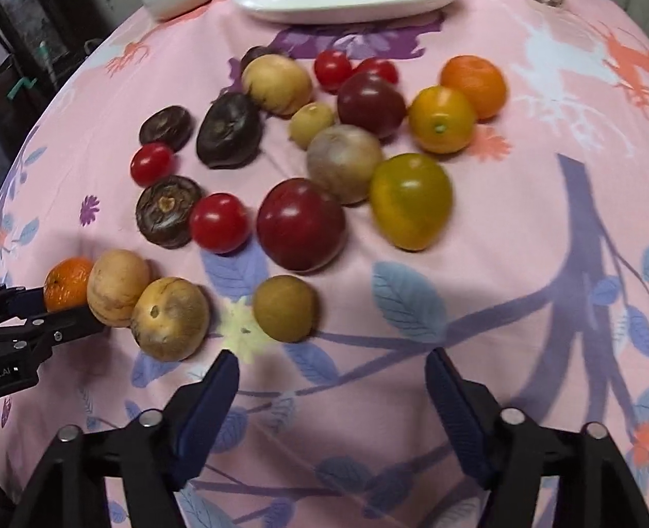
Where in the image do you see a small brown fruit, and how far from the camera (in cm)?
(284, 306), 12.8 cm

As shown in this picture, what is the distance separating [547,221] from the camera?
139mm

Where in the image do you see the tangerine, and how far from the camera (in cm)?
[65,284], 14.3 cm

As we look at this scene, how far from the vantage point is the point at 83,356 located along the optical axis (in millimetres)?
156

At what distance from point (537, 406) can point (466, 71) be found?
184 mm

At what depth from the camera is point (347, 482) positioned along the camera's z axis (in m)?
0.11

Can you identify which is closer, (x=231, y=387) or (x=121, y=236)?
(x=231, y=387)

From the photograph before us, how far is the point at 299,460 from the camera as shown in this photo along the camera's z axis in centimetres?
12.1

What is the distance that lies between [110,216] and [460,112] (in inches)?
9.29

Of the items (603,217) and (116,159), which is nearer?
(603,217)

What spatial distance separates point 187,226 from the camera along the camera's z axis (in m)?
0.16

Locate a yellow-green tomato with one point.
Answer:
[410,198]

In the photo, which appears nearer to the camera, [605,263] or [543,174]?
[605,263]

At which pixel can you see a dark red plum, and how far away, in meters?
(300, 225), 0.128 meters

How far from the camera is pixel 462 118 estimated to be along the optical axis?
13.8 cm

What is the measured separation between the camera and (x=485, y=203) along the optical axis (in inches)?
5.84

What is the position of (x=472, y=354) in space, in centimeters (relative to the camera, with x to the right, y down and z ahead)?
(6.6, 4.0, 12.5)

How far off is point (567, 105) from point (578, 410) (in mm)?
208

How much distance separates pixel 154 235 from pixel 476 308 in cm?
17.1

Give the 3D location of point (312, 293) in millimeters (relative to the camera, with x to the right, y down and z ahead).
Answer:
(-5, 13, 137)

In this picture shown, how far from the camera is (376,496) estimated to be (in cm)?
10.9
